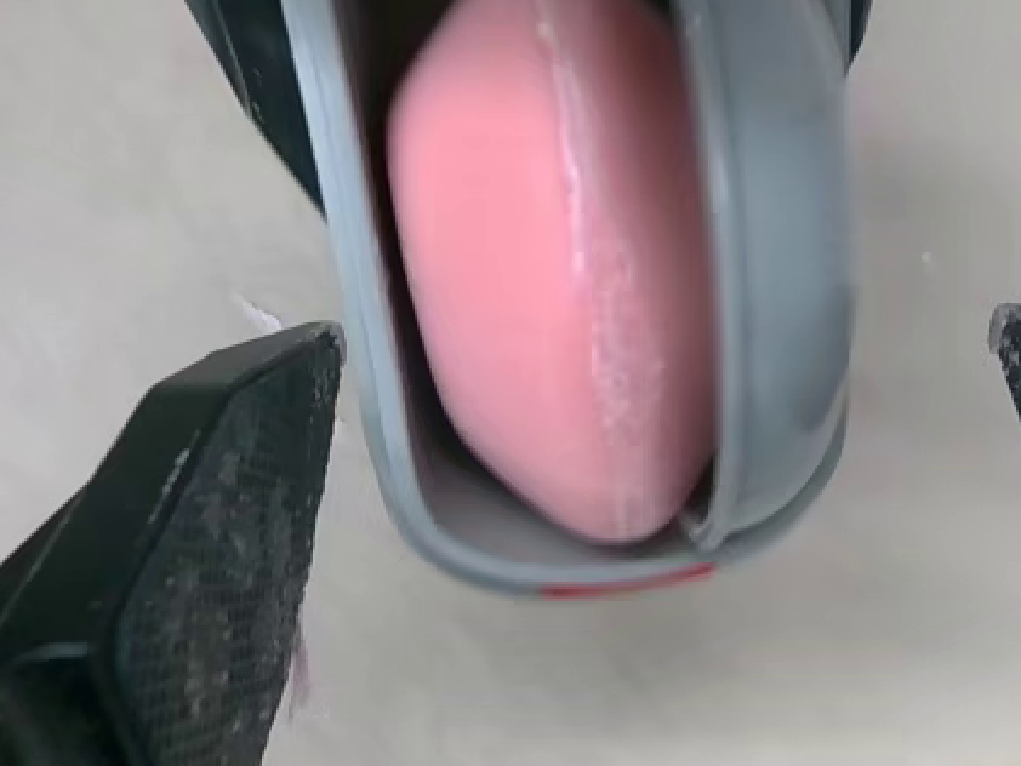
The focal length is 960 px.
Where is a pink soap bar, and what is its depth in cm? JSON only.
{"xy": [539, 132], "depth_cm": 6.9}
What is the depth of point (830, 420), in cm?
8.3
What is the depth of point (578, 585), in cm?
9.2
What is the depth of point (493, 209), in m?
0.074
